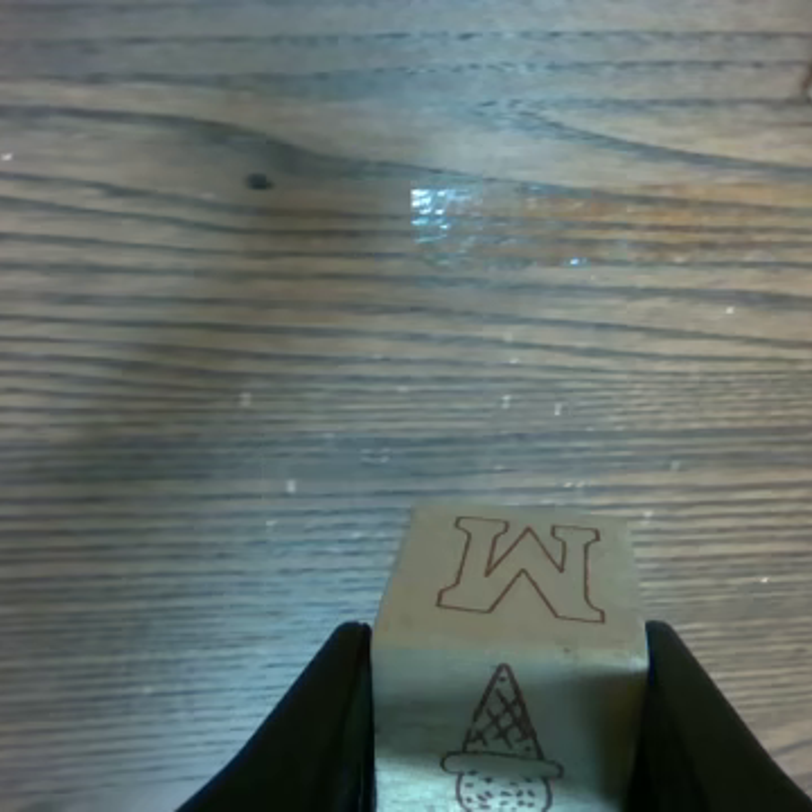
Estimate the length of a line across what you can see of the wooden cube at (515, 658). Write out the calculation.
True size: about 2.9 cm
Edges: (373, 658), (646, 658)
Size in the image = 646 - 373 = 273 px
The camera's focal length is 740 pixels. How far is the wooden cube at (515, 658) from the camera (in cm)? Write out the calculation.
Distance = focal length * true size / size in the image = 740 * 2.9 / 273 = 7.9 cm
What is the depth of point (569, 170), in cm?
16.4
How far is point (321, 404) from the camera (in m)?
0.166
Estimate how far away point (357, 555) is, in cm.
17.8
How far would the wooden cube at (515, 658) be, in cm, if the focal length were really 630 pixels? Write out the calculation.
Distance = focal length * true size / size in the image = 630 * 2.9 / 273 = 6.7 cm
